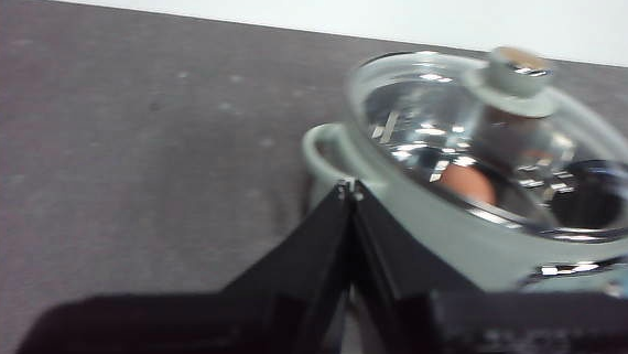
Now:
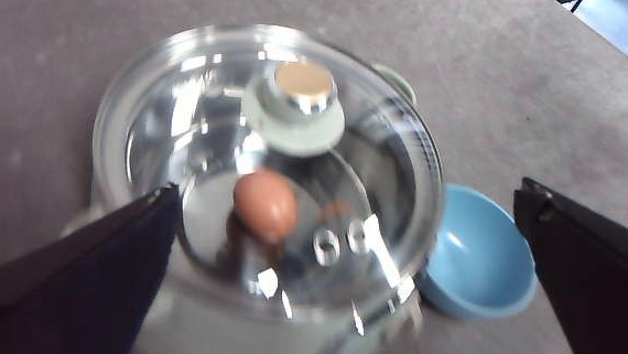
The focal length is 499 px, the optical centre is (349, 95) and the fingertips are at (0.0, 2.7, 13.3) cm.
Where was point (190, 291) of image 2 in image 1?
[406, 173]
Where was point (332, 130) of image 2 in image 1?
[543, 106]
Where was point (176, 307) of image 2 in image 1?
[392, 187]
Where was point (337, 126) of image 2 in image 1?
[548, 105]
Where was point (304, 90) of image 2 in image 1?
[523, 61]
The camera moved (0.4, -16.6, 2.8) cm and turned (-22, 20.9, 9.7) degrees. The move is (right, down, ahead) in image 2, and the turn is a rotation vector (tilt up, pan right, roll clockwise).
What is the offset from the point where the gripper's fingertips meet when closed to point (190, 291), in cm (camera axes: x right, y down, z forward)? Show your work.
Same point in image 1: (406, 173)
Lens distortion: small
With the camera's turn undone = (406, 173) rotated by (22, -20.9, -9.7) degrees = (215, -18)
Shift in y = -18 - 291 = -309 px
Pixels from centre = -18 - 95 = -113 px
Depth = (focal length * move down - pixels from centre * move ahead) / shift = (499 * (-16.6) - (-113) * 2.8) / (-309) = (-8283.4 - (-316.4)) / (-309) = -7967 / (-309) = 25.8 cm
Right of the camera = (x - centre x) * depth / focal length = (190 - 349) * 25.8 / 499 = -8.2 cm
Down from the camera = (y - centre y) * depth / focal length = (291 - 95) * 25.8 / 499 = 10.1 cm
From the fingertips = (right, down, depth) - fingertips = (-8.2, 10.1, 25.8) - (0.0, 2.7, 13.3) = (-8.2, 7.4, 12.5) cm
Is that point where the fingertips would close? no
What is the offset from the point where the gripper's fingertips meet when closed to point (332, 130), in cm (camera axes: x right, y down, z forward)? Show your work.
Same point in image 1: (543, 106)
Lens distortion: small
With the camera's turn undone = (543, 106) rotated by (22, -20.9, -9.7) degrees = (340, -107)
Shift in y = -107 - 130 = -237 px
Pixels from centre = -107 - 95 = -202 px
Depth = (focal length * move down - pixels from centre * move ahead) / shift = (499 * (-16.6) - (-202) * 2.8) / (-237) = (-8283.4 - (-565.6)) / (-237) = -7717.8 / (-237) = 32.6 cm
Right of the camera = (x - centre x) * depth / focal length = (332 - 349) * 32.6 / 499 = -1.1 cm
Down from the camera = (y - centre y) * depth / focal length = (130 - 95) * 32.6 / 499 = 2.3 cm
From the fingertips = (right, down, depth) - fingertips = (-1.1, 2.3, 32.6) - (0.0, 2.7, 13.3) = (-1.1, -0.4, 19.3) cm
Is that point where the fingertips would close? no
